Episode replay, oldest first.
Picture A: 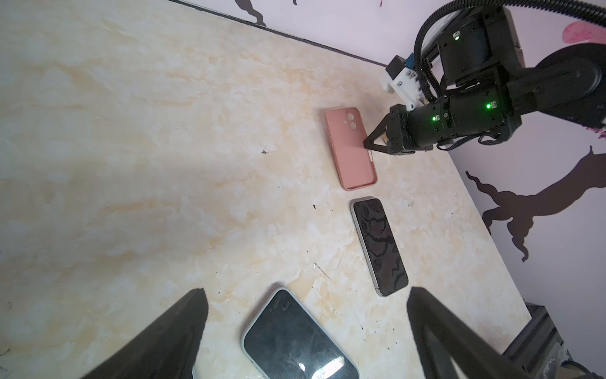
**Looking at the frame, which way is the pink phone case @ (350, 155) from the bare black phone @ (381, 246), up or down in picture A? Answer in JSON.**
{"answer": "up"}

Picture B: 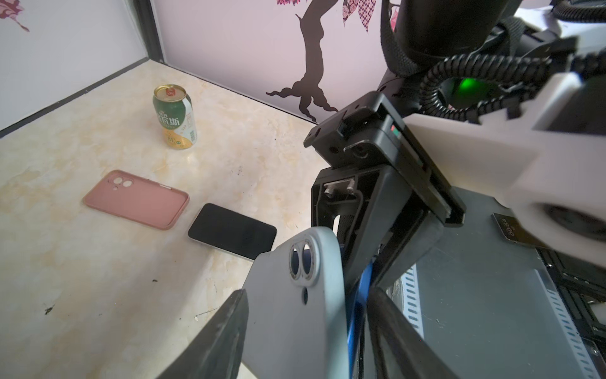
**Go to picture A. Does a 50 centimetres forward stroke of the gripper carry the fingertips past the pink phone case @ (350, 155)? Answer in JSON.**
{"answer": true}

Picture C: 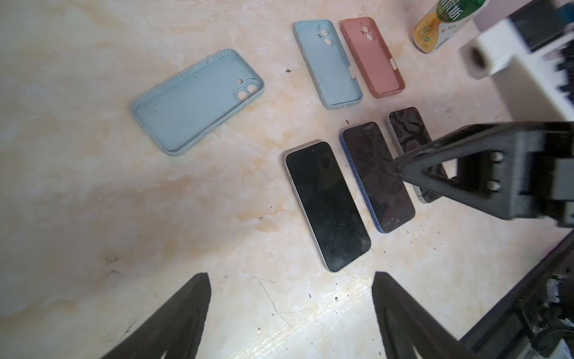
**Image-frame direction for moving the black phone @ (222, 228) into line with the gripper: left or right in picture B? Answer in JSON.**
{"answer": "right"}

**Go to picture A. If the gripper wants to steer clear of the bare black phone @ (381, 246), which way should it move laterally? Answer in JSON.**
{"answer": "left"}

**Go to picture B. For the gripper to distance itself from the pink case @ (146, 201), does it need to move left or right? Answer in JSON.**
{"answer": "right"}

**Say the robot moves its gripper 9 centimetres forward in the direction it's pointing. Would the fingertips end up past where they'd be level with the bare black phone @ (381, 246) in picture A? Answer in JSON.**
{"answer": false}

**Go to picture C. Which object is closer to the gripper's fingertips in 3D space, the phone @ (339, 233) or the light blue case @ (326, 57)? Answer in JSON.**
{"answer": "phone"}

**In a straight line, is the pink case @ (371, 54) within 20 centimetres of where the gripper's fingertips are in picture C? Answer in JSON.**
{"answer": false}

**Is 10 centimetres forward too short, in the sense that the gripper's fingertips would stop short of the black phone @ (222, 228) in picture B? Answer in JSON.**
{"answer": true}

